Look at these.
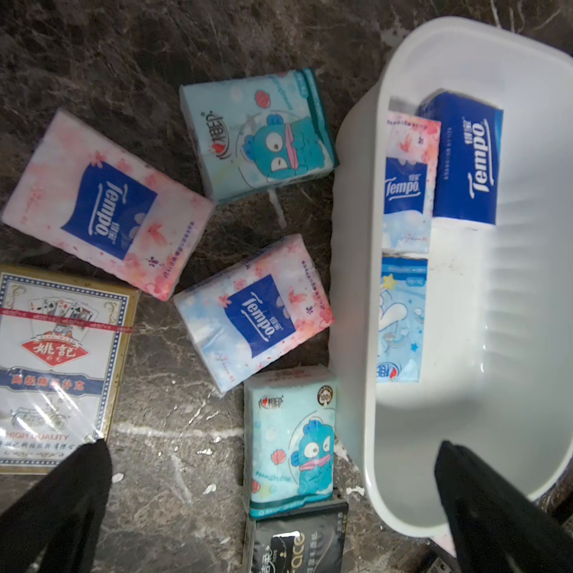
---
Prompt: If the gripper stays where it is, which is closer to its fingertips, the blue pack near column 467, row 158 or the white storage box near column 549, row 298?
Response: The blue pack

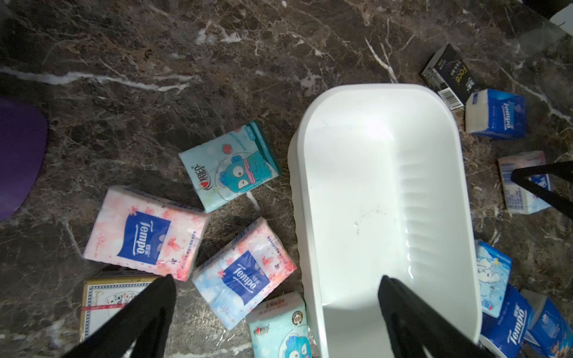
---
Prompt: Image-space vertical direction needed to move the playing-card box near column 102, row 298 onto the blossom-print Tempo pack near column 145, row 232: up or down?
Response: Up

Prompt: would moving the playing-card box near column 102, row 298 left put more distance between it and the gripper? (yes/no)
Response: Yes

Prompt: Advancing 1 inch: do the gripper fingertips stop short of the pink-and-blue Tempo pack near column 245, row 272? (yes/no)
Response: Yes

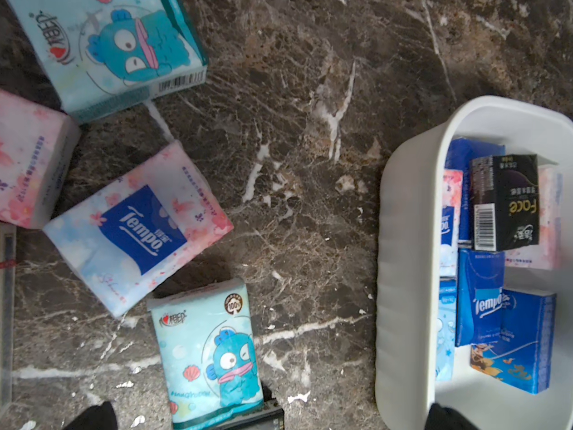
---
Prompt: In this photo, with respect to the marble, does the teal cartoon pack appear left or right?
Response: Left

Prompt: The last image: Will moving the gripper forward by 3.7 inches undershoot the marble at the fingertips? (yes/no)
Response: Yes

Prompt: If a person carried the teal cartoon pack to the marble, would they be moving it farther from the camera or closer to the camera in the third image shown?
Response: Farther

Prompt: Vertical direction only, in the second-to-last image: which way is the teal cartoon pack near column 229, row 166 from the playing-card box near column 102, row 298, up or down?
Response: Up

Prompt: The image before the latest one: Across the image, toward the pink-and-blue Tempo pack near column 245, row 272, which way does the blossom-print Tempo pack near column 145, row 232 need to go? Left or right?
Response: Right

